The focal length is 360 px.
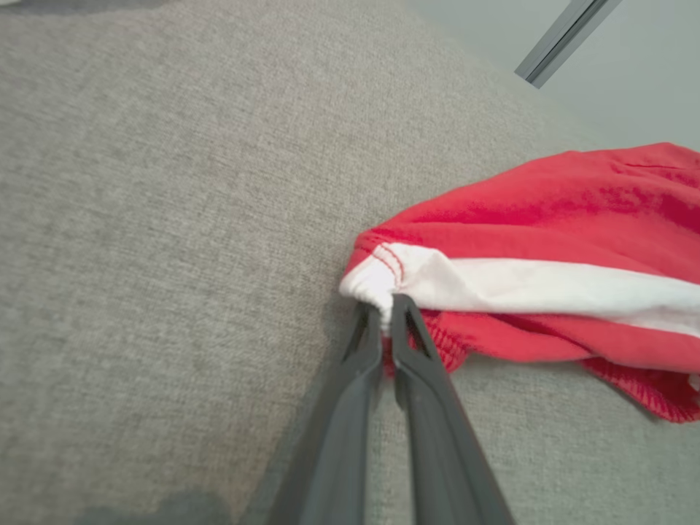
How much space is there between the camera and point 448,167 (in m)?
0.18

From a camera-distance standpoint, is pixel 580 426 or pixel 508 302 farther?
pixel 580 426

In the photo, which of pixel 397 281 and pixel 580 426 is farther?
pixel 580 426

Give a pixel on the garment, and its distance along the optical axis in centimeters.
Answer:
(584, 219), 15.9 centimeters

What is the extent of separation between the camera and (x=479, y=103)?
0.781 feet

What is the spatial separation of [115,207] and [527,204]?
0.489 feet

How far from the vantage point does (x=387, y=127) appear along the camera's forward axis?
176 mm

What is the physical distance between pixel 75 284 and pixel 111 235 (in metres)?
0.02

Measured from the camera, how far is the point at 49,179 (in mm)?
106

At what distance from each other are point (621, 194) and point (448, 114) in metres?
0.10

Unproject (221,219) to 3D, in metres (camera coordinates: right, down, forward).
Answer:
(-0.040, -0.013, 0.118)

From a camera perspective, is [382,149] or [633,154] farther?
[633,154]

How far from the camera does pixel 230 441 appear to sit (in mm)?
92

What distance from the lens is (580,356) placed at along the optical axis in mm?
125

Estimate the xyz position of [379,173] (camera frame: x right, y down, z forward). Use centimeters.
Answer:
(1.3, -3.9, 15.7)

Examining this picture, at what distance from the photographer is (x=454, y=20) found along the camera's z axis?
0.58 meters

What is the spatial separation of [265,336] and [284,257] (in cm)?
2.7

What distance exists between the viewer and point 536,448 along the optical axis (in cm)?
12.4
